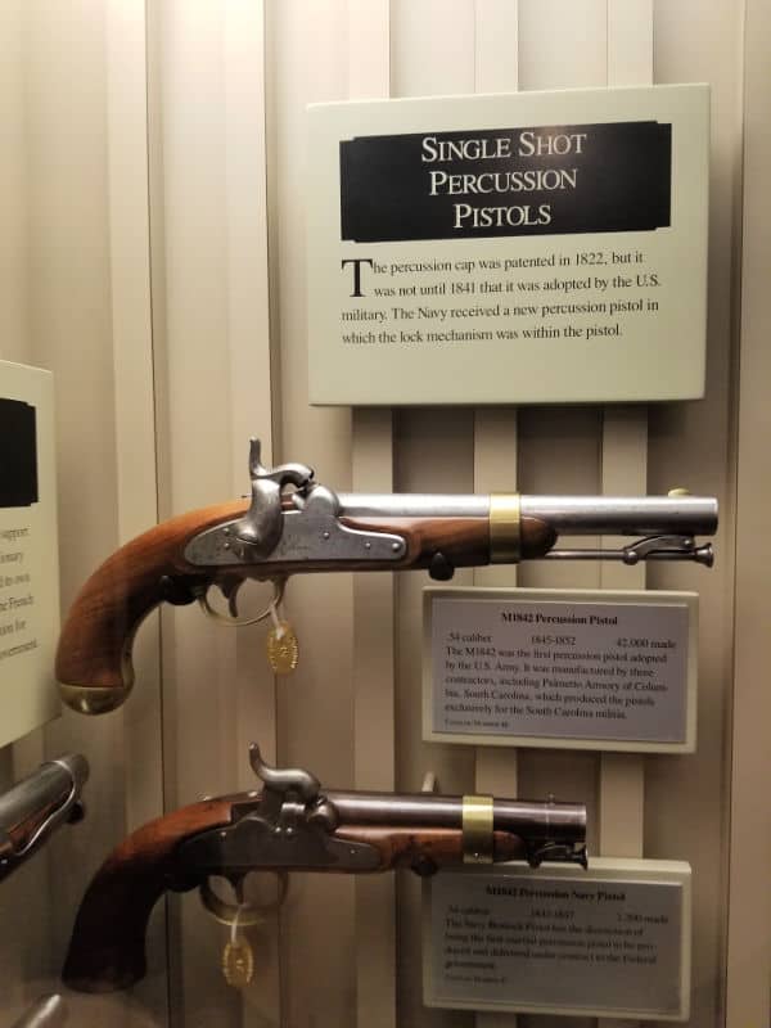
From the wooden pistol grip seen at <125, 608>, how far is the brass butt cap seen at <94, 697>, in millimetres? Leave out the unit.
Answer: 52
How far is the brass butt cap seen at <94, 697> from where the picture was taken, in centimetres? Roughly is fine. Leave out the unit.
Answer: 63
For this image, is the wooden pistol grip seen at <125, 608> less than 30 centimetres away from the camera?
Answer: No.
